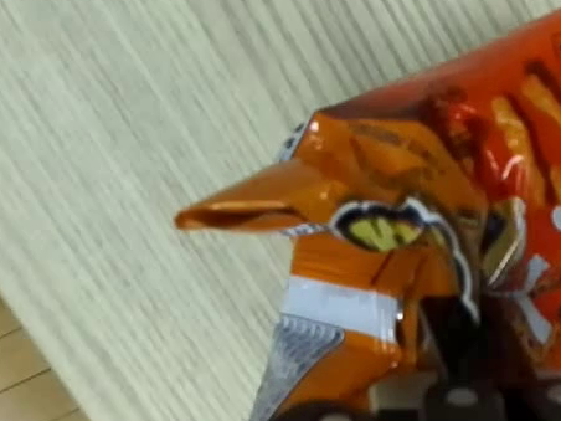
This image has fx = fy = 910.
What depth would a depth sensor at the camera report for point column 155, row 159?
260 millimetres
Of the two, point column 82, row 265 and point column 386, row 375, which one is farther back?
Point column 82, row 265
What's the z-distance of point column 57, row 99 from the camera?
261 millimetres
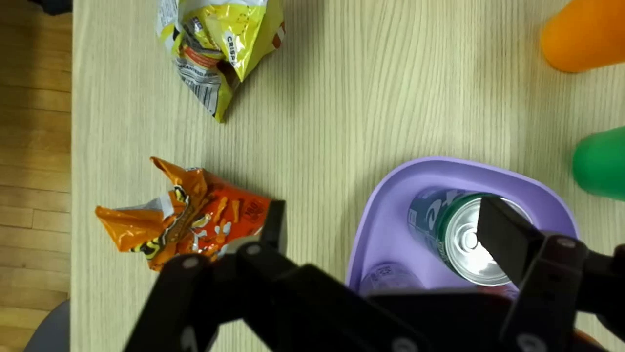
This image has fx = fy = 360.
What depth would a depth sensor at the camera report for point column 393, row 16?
325 millimetres
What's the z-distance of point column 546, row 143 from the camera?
326 millimetres
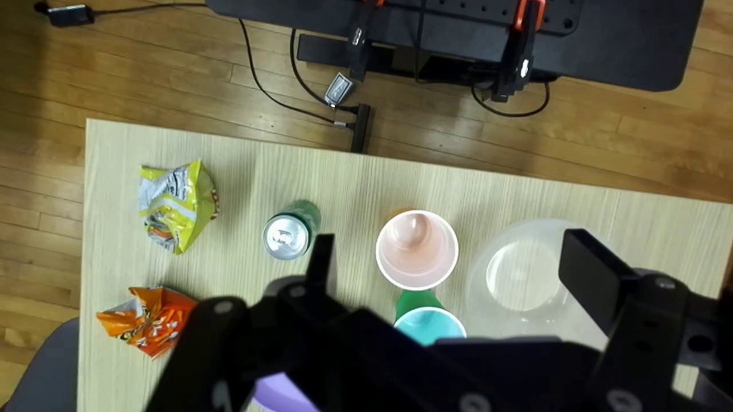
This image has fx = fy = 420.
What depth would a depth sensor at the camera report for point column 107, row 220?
587 millimetres
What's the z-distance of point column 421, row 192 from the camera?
580 millimetres
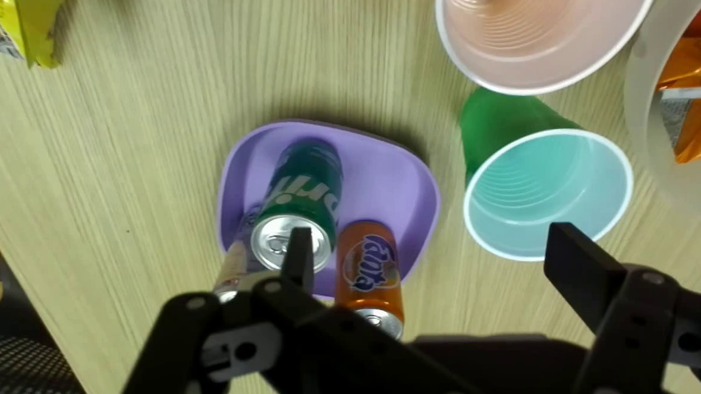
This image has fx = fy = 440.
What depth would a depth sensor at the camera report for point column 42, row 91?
358 millimetres
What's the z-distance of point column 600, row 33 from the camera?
216 millimetres
